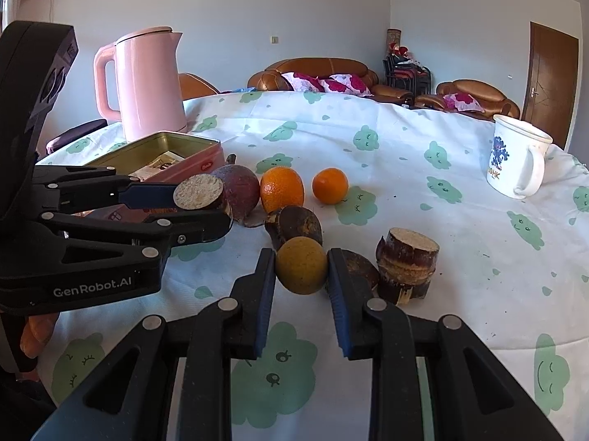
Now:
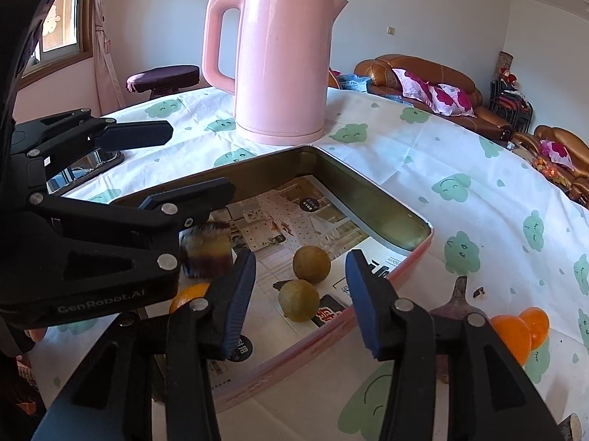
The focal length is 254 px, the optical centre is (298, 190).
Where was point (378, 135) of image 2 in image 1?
[224, 119]
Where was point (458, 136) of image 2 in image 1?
[285, 98]
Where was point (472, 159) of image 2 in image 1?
[298, 109]
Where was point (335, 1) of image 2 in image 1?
[172, 37]
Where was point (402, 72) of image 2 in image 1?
[291, 74]
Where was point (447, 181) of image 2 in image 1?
[276, 130]
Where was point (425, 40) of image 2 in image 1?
[310, 40]
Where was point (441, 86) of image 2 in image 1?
[332, 77]
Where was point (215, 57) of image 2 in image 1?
[105, 99]
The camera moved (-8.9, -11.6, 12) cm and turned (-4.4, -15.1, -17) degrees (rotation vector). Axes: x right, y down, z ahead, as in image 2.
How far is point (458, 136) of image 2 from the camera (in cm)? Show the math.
In image 1: (285, 98)
Lens distortion: too large to triangulate
Estimated depth: about 32.1 cm
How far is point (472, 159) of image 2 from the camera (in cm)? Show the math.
In image 1: (298, 109)
Lens distortion: too large to triangulate
Estimated depth: about 30.2 cm
